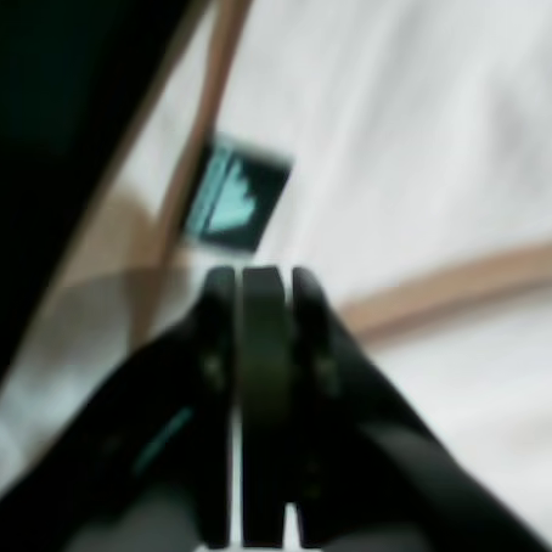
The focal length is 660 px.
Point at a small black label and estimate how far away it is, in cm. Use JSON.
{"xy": [240, 181], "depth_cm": 12.8}
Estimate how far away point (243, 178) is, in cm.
12.8
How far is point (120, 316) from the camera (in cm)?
13.4
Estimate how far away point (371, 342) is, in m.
0.14
